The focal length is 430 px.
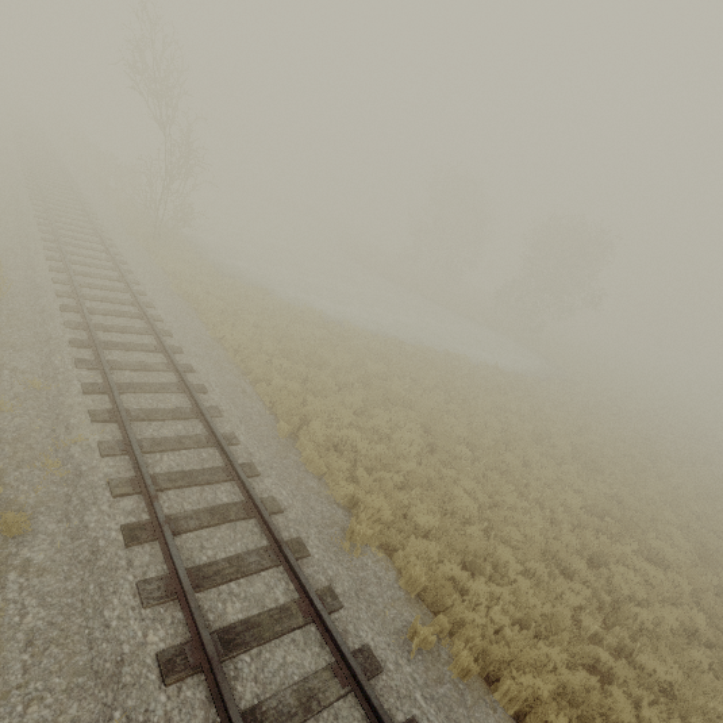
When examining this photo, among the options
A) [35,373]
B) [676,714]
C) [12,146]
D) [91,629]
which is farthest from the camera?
[12,146]

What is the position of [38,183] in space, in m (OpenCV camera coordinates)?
(-15.58, -8.65, 21.47)

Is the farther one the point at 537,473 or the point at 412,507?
the point at 537,473

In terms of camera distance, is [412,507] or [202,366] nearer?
[412,507]

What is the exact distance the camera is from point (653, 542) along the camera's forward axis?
12103mm

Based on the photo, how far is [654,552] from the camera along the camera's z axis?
12.1m

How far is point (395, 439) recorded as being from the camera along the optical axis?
1244 centimetres

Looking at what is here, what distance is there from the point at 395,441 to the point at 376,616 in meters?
6.01

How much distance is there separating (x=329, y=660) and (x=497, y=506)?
283 inches

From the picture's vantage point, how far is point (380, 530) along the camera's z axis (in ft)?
29.1

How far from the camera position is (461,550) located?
9.11 m

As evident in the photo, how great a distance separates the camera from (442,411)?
15.7 metres

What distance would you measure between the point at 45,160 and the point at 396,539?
1295 inches

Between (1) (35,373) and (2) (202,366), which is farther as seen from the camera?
(2) (202,366)

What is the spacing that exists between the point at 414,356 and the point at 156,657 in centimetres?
1676

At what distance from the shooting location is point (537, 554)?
32.1 feet

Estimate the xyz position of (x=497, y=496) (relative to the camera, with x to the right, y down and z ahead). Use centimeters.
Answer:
(370, 363, 1154)

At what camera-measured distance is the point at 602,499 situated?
13990 mm

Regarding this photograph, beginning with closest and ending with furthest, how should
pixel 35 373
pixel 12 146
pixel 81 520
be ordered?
pixel 81 520 < pixel 35 373 < pixel 12 146
